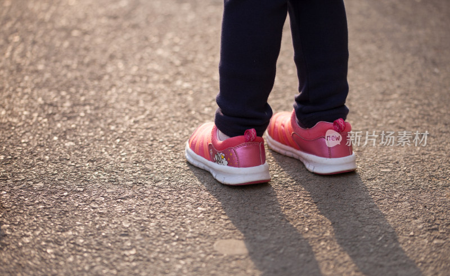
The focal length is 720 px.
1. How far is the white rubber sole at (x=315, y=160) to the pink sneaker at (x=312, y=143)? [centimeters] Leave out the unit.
2.8
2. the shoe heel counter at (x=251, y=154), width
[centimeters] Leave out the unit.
4.3
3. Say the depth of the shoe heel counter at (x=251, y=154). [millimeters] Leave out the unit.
1096
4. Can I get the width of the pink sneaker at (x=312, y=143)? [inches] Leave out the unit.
2.9
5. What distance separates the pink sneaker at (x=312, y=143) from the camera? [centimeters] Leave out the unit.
115.0
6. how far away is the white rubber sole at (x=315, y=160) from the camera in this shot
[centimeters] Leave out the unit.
115.1
